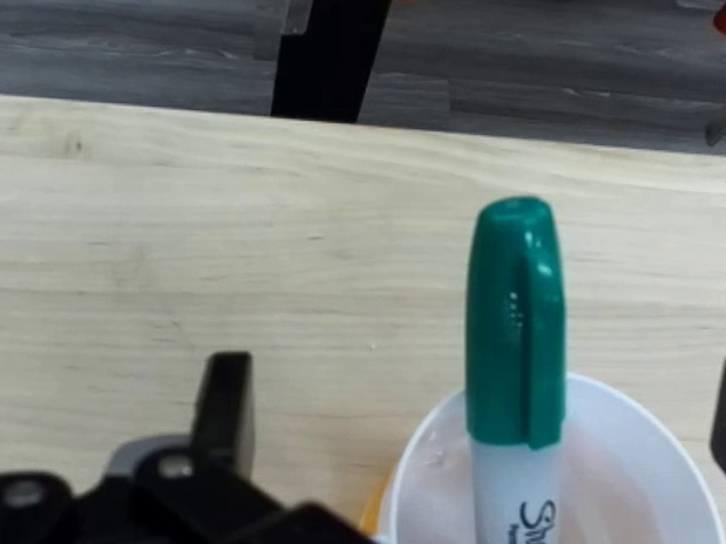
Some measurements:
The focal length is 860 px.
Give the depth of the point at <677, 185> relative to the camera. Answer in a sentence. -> The distance from the camera to the point at <677, 185> comes out to 33.3 centimeters.
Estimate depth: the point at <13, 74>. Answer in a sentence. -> The scene depth at the point at <13, 74> is 133.0 centimeters.
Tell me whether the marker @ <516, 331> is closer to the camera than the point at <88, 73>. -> Yes.
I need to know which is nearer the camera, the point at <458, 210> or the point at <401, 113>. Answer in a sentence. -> Of the point at <401, 113> and the point at <458, 210>, the one nearer the lens is the point at <458, 210>.
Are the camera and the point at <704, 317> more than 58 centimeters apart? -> No.
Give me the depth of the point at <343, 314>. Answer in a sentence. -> The camera sees the point at <343, 314> at a depth of 28.3 centimeters.
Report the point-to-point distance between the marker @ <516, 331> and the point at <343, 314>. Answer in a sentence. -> The vector from the marker @ <516, 331> to the point at <343, 314> has a length of 11.7 centimeters.
